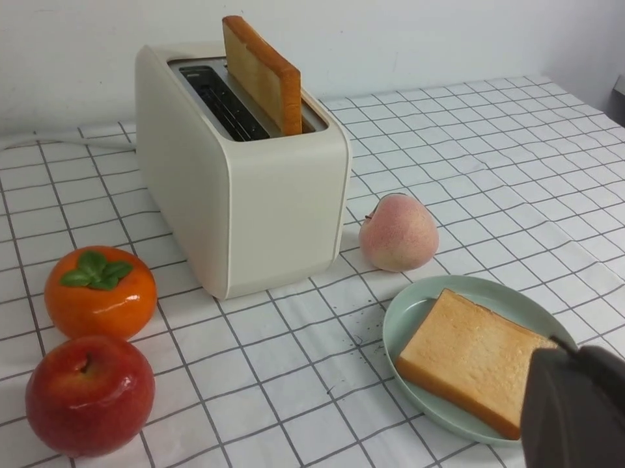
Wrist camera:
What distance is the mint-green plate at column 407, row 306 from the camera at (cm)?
Somewhere near 57.0 cm.
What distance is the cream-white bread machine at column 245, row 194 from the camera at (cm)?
Somewhere near 45.6 cm.
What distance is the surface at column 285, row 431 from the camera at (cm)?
Somewhere near 45.0 cm.
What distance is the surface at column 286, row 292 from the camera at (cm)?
Somewhere near 56.6 cm.
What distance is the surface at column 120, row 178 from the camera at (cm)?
Somewhere near 67.3 cm.
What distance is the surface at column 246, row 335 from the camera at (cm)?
Somewhere near 51.8 cm.
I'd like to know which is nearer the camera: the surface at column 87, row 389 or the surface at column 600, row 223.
The surface at column 87, row 389, by the look of it.
